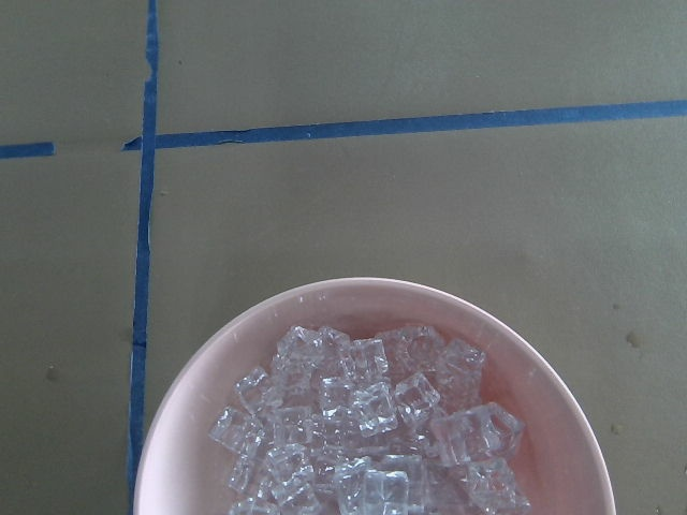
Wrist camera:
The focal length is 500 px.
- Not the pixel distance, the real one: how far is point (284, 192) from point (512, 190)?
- They're about 6 inches apart.
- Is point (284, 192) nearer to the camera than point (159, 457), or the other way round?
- That's point (159, 457).
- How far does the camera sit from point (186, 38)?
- The depth is 14 inches.
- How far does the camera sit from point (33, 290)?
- It's 14 inches away.
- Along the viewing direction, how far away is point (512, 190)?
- About 13 inches.
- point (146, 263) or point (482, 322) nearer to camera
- It's point (482, 322).
